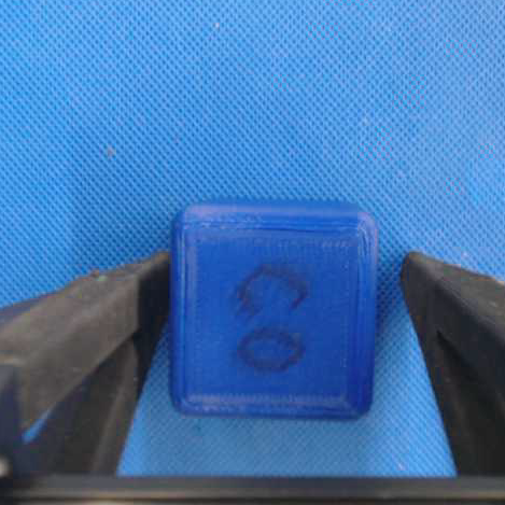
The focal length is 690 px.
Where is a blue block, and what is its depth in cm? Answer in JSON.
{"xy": [272, 279], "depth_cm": 13.4}
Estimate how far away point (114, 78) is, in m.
0.166
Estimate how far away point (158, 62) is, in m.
0.166
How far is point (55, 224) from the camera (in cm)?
17.0
